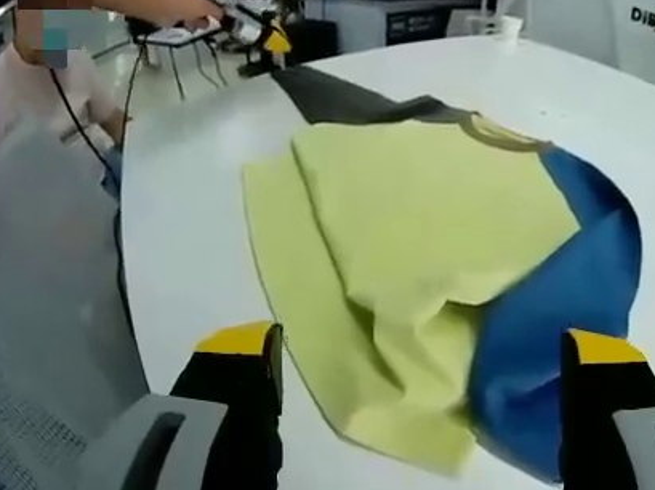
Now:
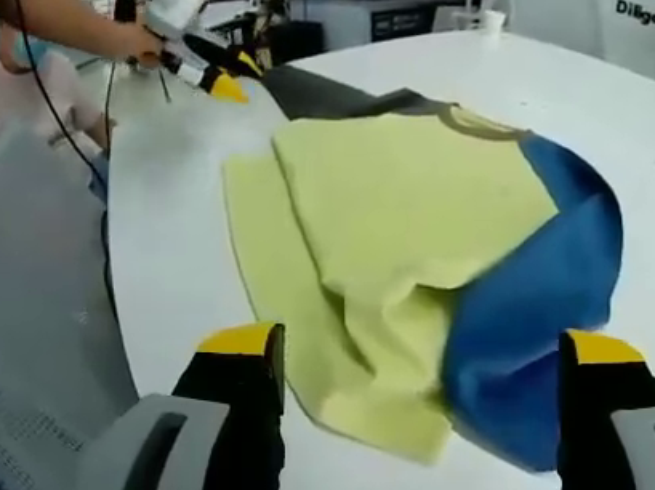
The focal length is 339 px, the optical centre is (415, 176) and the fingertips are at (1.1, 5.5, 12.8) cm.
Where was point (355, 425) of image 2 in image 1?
[380, 439]
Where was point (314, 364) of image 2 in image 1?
[338, 376]
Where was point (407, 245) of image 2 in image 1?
[430, 256]
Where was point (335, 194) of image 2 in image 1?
[358, 202]
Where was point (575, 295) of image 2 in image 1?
[596, 311]
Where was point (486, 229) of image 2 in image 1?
[509, 243]
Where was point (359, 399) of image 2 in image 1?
[387, 415]
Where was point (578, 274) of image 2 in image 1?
[599, 290]
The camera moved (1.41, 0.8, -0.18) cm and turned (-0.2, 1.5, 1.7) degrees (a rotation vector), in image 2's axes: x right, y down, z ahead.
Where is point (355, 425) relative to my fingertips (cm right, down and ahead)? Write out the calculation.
Same point in image 1: (380, 439)
Lens distortion: too large to triangulate
Depth ≈ 14.2 cm
Right of the camera ≈ -3.2 cm
Down from the camera ≈ 13.2 cm
From the fingertips = (right, down, depth) - fingertips = (-3.2, 13.2, 14.2) - (1.1, 5.5, 12.8) = (-4.3, 7.7, 1.4) cm
If I closed now, would that point be between the fingertips? no
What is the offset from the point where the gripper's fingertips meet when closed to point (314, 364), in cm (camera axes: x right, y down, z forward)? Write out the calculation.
Same point in image 1: (338, 376)
Lens distortion: too large to triangulate
Depth ≈ 17.2 cm
Right of the camera ≈ -5.9 cm
Down from the camera ≈ 11.1 cm
From the fingertips = (right, down, depth) - fingertips = (-5.9, 11.1, 17.2) - (1.1, 5.5, 12.8) = (-7.0, 5.6, 4.4) cm
If I closed now, would that point be between the fingertips? no
